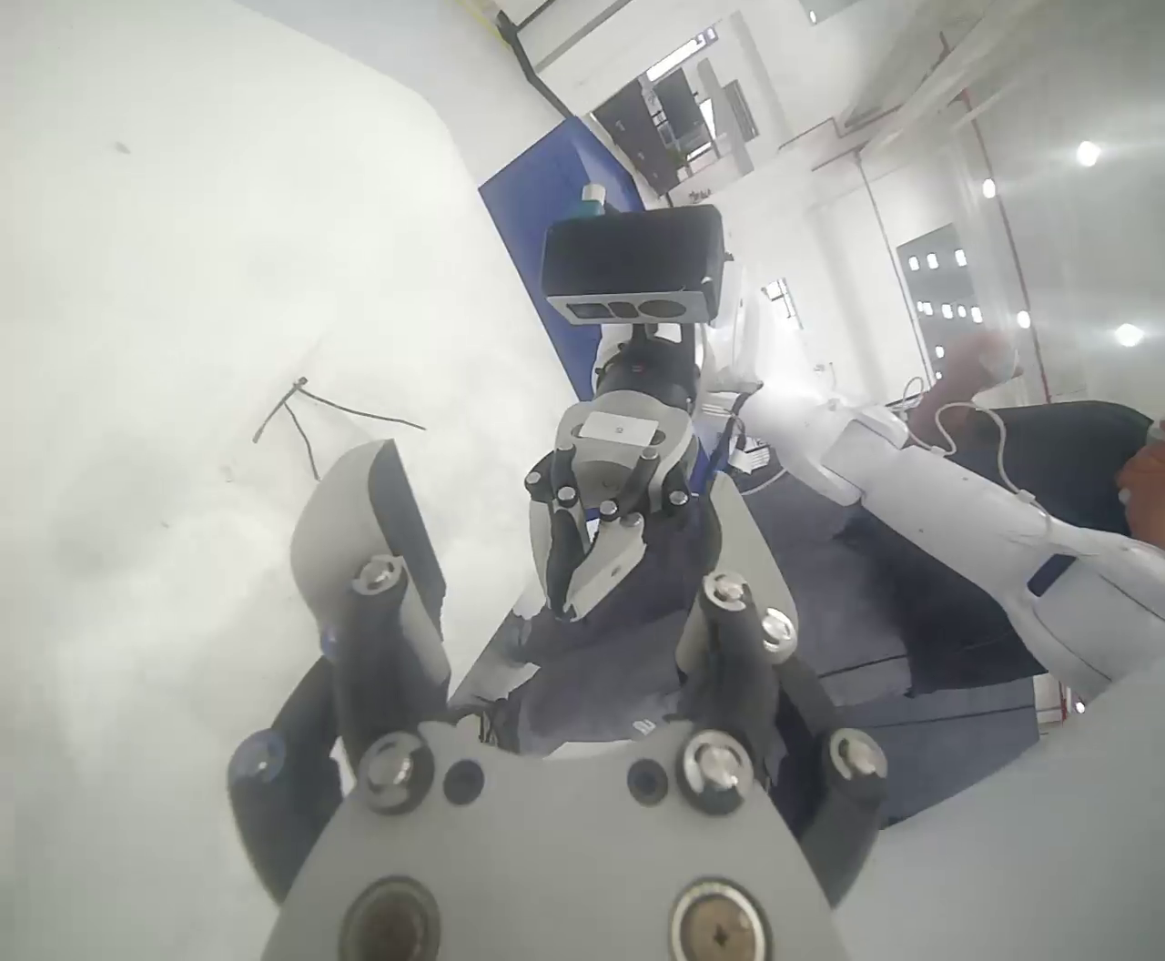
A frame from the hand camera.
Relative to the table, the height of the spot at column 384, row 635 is 7.9 in.
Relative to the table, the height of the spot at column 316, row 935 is 8.3 in.
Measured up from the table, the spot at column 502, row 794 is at 8.9 in.
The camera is 10.7 in above the table.
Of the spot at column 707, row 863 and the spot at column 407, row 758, the spot at column 407, row 758 is lower.
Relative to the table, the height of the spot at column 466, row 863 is 8.8 in.
